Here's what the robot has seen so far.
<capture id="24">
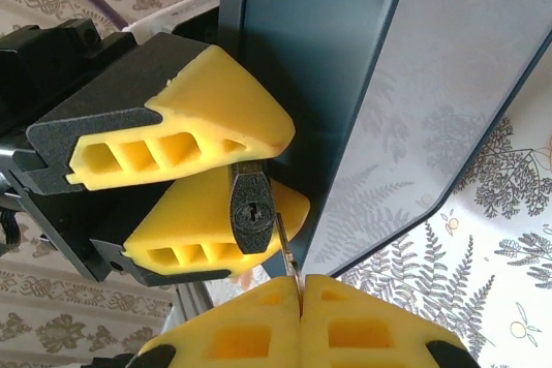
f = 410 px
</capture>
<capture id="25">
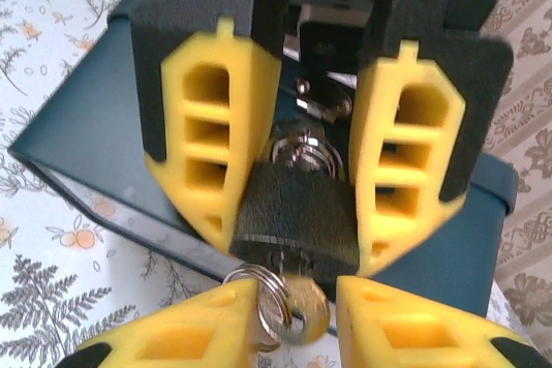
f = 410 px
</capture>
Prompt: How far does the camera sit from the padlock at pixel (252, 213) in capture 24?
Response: 11.8 cm

